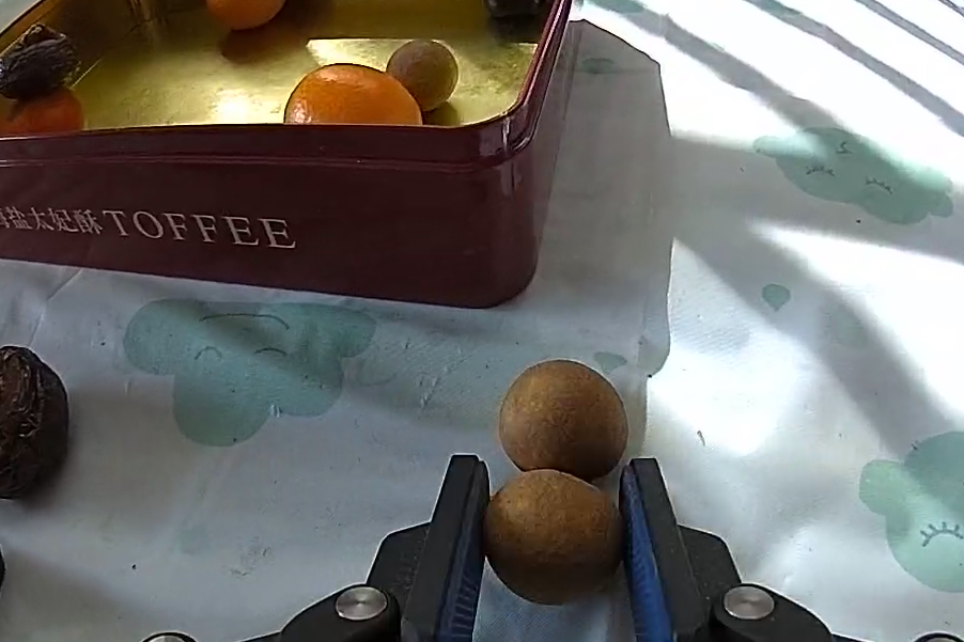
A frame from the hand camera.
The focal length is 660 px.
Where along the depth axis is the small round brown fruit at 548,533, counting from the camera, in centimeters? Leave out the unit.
10.2
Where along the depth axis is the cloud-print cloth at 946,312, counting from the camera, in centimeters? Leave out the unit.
16.1
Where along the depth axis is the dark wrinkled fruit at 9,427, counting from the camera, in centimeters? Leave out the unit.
11.1
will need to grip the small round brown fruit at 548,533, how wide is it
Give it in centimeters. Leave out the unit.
2.4
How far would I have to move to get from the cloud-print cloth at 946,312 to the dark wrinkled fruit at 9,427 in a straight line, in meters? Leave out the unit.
0.242
